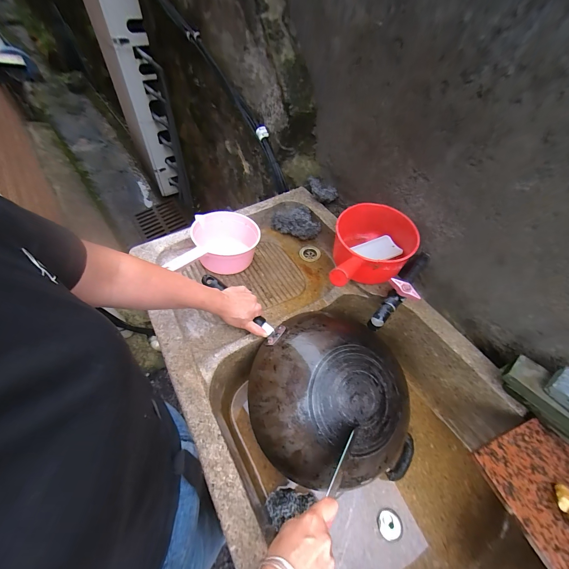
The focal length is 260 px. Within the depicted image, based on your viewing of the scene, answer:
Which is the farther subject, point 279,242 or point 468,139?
point 279,242

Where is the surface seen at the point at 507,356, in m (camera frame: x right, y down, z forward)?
(0.449, 0.145, 0.533)

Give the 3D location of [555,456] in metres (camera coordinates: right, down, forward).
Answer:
(0.423, 0.269, 0.412)

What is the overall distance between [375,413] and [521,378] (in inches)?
9.23

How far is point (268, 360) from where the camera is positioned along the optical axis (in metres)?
0.513

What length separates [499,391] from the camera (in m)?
0.483

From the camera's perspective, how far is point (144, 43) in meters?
2.056

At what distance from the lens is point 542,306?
0.435m

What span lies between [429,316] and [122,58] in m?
2.754

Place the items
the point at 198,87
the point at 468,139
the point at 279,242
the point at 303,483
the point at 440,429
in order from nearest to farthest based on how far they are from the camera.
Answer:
1. the point at 468,139
2. the point at 303,483
3. the point at 440,429
4. the point at 279,242
5. the point at 198,87

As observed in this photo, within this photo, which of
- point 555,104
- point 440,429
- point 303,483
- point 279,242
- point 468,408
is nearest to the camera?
point 555,104

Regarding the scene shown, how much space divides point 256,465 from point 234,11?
147.9cm

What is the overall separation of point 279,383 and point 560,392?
421mm

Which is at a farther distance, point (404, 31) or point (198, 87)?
point (198, 87)

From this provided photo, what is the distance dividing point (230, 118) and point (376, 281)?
108.4 centimetres

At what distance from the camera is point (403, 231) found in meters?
0.675

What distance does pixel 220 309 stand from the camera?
0.514 metres

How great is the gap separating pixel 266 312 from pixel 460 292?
43.8cm

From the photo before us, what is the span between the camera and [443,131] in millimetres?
471

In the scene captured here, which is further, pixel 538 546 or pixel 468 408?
pixel 468 408

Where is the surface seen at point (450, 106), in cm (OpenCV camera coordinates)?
(27.1, -29.0, 43.0)

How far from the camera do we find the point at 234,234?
2.571ft

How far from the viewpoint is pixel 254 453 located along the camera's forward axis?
0.621 meters
